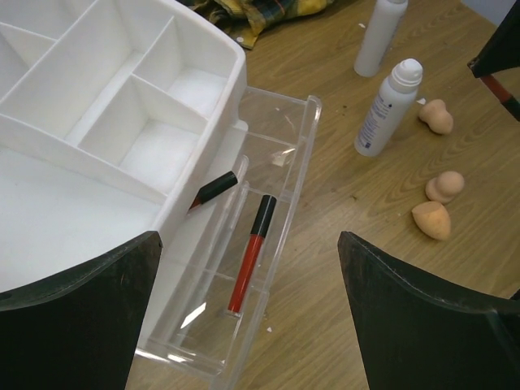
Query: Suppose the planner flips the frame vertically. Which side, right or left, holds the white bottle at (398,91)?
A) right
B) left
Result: A
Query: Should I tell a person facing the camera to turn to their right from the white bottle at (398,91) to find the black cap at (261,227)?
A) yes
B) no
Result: A
